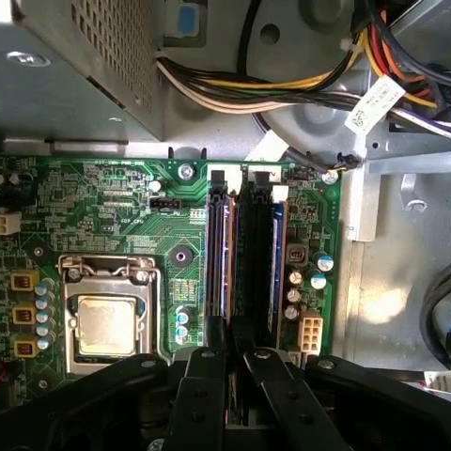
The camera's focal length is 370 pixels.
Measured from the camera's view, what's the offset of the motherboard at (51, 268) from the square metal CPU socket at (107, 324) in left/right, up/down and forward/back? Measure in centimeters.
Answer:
3.0 to the left, 2.9 up, 0.1 forward
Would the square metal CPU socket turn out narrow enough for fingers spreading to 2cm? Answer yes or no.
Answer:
No.
